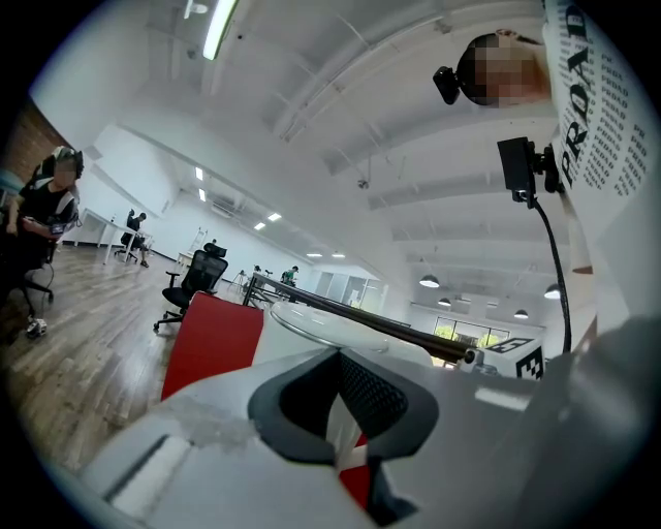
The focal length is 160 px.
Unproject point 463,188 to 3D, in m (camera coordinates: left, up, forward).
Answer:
(-2.333, 1.440, 2.131)

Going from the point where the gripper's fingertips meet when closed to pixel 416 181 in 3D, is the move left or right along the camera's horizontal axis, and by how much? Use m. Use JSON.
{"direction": "right", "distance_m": 1.585}

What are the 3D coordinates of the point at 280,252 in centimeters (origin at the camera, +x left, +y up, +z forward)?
(203.0, 61.7, 581.6)

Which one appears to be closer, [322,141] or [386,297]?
[322,141]

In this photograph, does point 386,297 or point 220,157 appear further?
point 386,297

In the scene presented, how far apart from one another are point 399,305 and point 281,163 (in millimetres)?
5381

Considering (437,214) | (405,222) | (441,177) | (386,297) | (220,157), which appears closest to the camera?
(220,157)

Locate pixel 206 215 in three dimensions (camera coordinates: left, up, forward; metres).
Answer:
(4.379, 1.840, 4.353)

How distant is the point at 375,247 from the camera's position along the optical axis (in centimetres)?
412.1

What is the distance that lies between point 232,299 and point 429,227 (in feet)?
18.334

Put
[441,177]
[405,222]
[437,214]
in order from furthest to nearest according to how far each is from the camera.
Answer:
[405,222] > [437,214] > [441,177]

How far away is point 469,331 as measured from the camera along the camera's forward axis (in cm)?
422.6

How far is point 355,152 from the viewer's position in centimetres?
233.7

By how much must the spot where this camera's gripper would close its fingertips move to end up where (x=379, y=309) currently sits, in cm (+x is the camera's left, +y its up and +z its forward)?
(-148.9, -126.5, 471.1)

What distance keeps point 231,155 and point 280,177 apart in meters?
0.843

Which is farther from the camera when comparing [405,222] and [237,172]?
[405,222]

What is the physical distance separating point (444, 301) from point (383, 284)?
7.533 feet

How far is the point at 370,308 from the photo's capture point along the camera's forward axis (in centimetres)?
498.1

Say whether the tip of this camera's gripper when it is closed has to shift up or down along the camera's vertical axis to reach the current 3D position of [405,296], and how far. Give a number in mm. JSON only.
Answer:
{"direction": "down", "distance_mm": 982}

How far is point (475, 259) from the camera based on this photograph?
3597mm

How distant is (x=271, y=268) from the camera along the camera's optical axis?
580.3 centimetres

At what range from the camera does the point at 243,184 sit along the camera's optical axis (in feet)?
6.521

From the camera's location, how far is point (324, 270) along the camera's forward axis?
579.3cm

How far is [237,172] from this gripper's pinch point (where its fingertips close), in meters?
2.732

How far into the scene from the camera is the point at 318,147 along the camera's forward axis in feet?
7.924

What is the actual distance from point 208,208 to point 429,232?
7036mm

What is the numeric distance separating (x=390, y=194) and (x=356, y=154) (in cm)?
124.6
